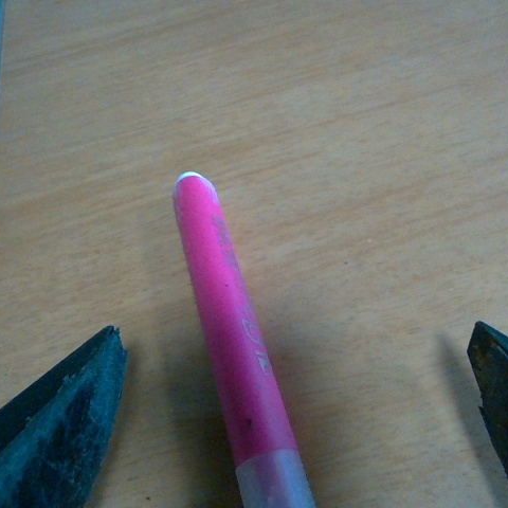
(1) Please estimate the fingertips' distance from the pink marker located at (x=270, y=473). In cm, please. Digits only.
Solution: 3.0
